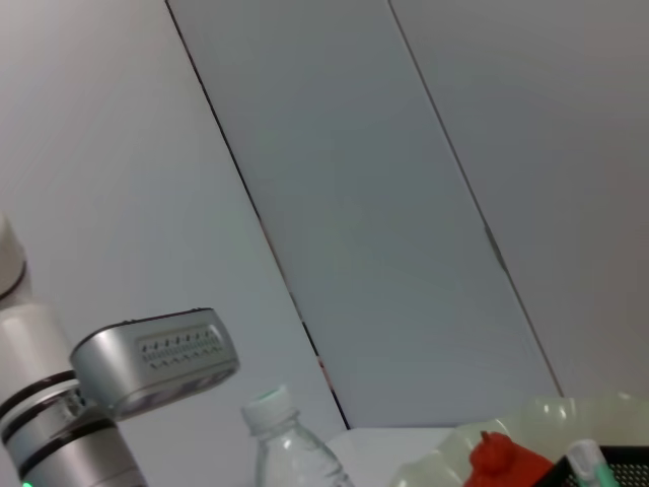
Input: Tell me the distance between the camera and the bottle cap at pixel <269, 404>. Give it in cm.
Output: 37 centimeters
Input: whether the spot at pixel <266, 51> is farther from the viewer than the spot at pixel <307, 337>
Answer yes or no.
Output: No
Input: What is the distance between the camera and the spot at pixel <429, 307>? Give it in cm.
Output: 73 centimeters
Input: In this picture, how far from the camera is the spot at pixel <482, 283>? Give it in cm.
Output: 66 centimeters
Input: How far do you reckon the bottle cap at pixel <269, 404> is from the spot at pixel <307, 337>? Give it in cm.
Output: 59 centimeters
